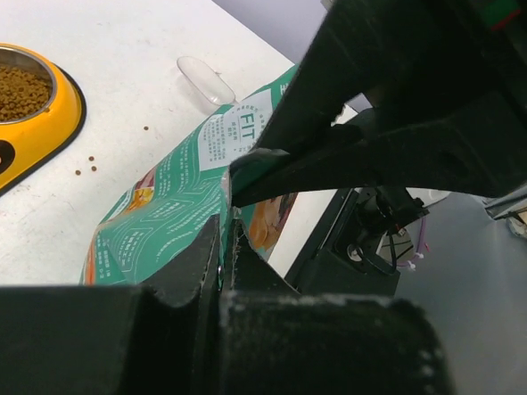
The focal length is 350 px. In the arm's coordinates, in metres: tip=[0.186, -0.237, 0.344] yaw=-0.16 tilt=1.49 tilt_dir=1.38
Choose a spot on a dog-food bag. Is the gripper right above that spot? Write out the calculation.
Dog-food bag: pixel (157, 218)
Spot straight below the gripper: (139, 348)
Error right in the picture ≈ -0.021 m, ignoring height (the point only appears right of the landing spot because of the viewpoint)
Error up in the picture ≈ 0.053 m
Picture right, in the arm's axes = (cos(yaw), sin(yaw)) = (cos(-0.16), sin(-0.16)) = (0.987, -0.159)
Picture up, in the arm's axes = (-sin(yaw), cos(yaw)) = (0.159, 0.987)
Move = error right * picture right + error up * picture up = -0.021 * (0.987, -0.159) + 0.053 * (0.159, 0.987) = (-0.012, 0.056) m
New position = tip + move = (0.186, -0.237) + (-0.012, 0.056) = (0.174, -0.181) m
Length of the move = sqrt((-0.012)^2 + 0.056^2) = 0.057 m
Lined up (within 0.02 m)? 0.057 >= 0.02, so no
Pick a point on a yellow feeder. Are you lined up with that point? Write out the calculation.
Yellow feeder: pixel (1, 153)
Spot straight below the gripper: (139, 348)
Error right in the picture ≈ -0.206 m
Error up in the picture ≈ 0.197 m
Picture right, in the arm's axes = (cos(yaw), sin(yaw)) = (cos(-0.16), sin(-0.16)) = (0.987, -0.159)
Picture up, in the arm's axes = (-sin(yaw), cos(yaw)) = (0.159, 0.987)
Move = error right * picture right + error up * picture up = -0.206 * (0.987, -0.159) + 0.197 * (0.159, 0.987) = (-0.172, 0.227) m
New position = tip + move = (0.186, -0.237) + (-0.172, 0.227) = (0.014, -0.010) m
Length of the move = sqrt((-0.172)^2 + 0.227^2) = 0.285 m
Lined up (within 0.02 m)? 0.285 >= 0.02, so no
